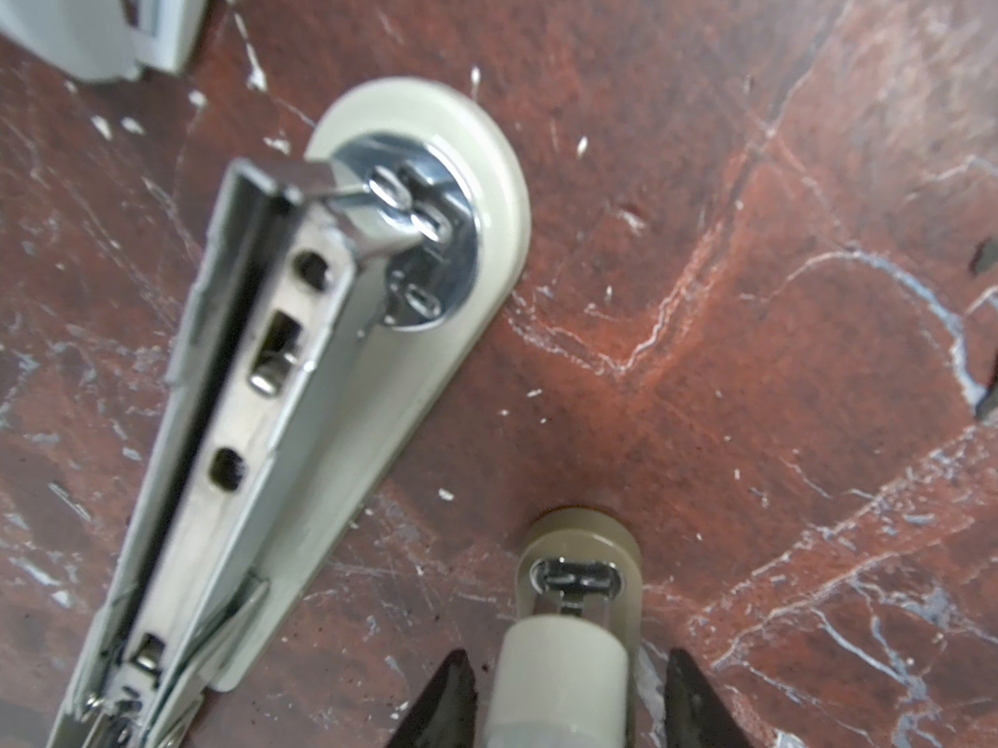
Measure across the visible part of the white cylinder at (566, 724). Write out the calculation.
True span ≈ 2.2 cm
Edge pixels: (487, 720), (625, 727)
Span in pixels = √((625 - 487)² + (727 - 720)²) = 138 px
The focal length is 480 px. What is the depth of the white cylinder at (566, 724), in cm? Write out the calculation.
Depth = focal length × true span / span in pixels = 480 × 2.2 / 138 = 7.7 cm
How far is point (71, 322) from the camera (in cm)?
10.2
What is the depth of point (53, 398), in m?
0.111
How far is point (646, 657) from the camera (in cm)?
11.7
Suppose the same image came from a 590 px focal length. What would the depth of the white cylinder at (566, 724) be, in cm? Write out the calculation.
Depth = focal length × true span / span in pixels = 590 × 2.2 / 138 = 9.4 cm
